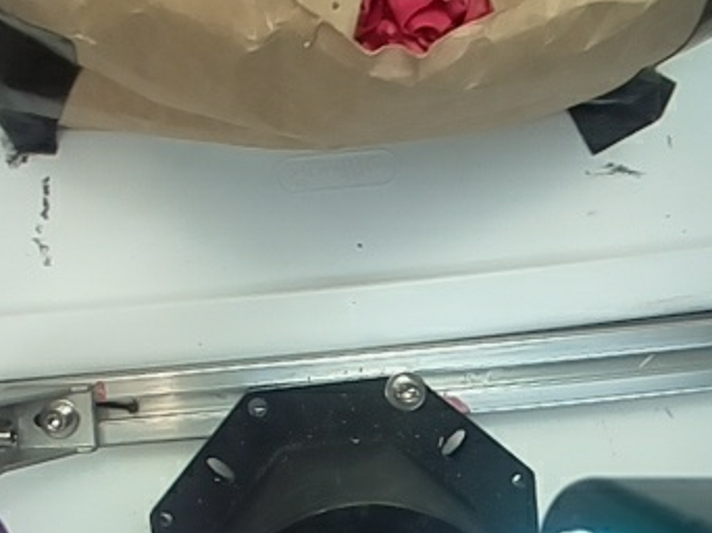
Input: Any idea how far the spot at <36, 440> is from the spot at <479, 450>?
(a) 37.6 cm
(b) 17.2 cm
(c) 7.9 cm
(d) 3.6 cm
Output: b
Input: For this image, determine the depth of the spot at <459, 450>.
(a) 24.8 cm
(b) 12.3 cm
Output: a
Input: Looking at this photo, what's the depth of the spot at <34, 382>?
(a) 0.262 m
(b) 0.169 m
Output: a
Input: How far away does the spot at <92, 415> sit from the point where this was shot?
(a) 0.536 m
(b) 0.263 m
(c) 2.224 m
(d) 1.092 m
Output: b
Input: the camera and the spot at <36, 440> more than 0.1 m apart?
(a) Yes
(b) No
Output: a
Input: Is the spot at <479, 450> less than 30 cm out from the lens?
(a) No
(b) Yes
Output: b
